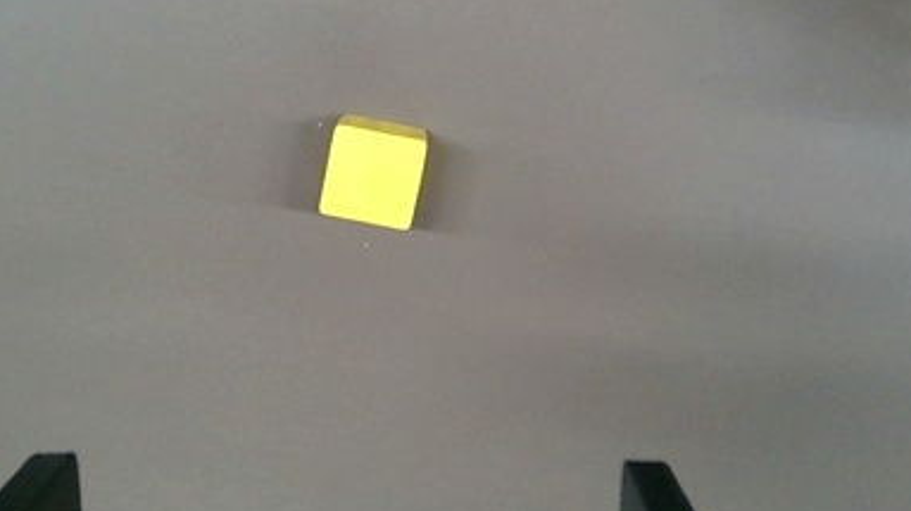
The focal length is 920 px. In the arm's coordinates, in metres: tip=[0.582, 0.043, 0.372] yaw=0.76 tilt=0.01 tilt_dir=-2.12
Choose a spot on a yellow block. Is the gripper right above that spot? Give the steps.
Yellow block: at (374, 169)
Going straight down, the gripper lands at: (401, 187)
Offset right in the image ~ -0.014 m
Offset up in the image ~ 0.010 m
Image right, in the arm's axes = (cos(yaw), sin(yaw)) = (cos(0.76), sin(0.76)) = (0.725, 0.689)
Image up, in the arm's axes = (-sin(yaw), cos(yaw)) = (-0.689, 0.725)
Move = offset right * image right + offset up * image up = -0.014 * (0.725, 0.689) + 0.010 * (-0.689, 0.725) = (-0.017, -0.002) m
Target = tip + move = (0.582, 0.043) + (-0.017, -0.002) = (0.565, 0.041) m
Distance to move = sqrt((-0.017)**2 + (-0.002)**2) = 0.017 m
Lined up (within 0.02 m)? 0.017 < 0.02, so yes
